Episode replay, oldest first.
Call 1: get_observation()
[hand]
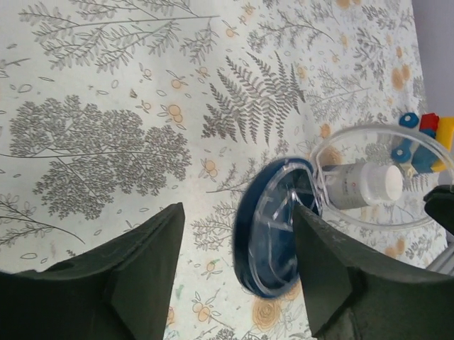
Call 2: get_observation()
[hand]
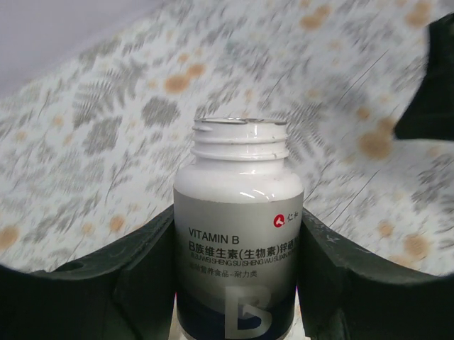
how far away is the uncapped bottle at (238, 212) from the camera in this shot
roughly 3.8 in

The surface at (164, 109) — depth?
roughly 18.7 in

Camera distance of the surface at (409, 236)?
roughly 13.9 in

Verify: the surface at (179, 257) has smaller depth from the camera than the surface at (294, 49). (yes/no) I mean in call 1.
yes

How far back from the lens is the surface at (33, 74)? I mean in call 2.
roughly 21.2 in

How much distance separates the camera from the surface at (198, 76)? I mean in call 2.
roughly 19.7 in

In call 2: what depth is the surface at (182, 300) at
roughly 4.6 in

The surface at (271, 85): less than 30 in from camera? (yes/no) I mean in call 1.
yes

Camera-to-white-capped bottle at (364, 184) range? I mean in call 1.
roughly 12.6 in

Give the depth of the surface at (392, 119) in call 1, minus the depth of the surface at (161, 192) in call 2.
3.4 in

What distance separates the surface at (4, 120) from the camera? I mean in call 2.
roughly 19.5 in

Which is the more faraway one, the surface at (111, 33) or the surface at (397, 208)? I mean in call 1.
the surface at (397, 208)

